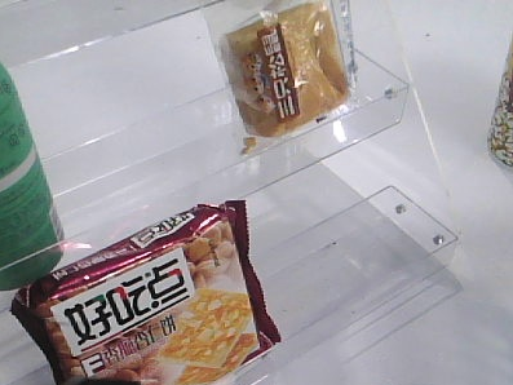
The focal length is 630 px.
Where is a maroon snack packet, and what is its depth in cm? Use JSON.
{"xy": [162, 310], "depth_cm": 37.5}
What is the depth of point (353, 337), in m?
0.477
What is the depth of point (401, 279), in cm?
51.4
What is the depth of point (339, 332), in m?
0.479
